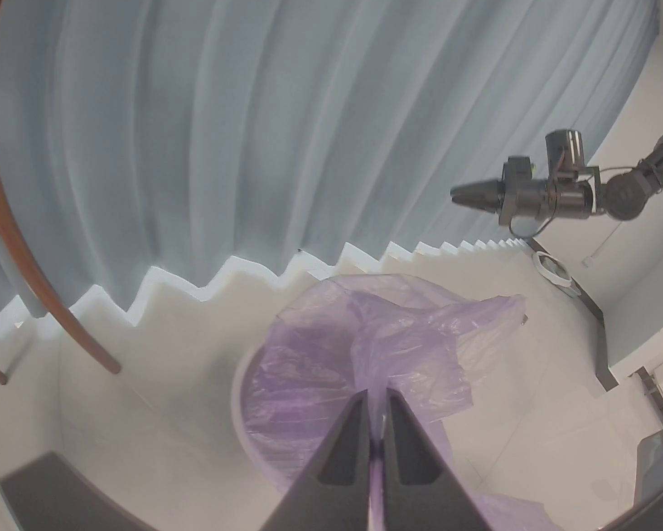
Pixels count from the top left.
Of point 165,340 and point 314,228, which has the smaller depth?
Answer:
Point 165,340.
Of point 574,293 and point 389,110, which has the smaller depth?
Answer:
Point 389,110.
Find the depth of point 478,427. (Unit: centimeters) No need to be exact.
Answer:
46 centimetres.
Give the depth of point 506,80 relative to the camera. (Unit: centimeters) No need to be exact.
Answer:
46 centimetres.
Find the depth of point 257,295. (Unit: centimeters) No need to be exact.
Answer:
61 centimetres.
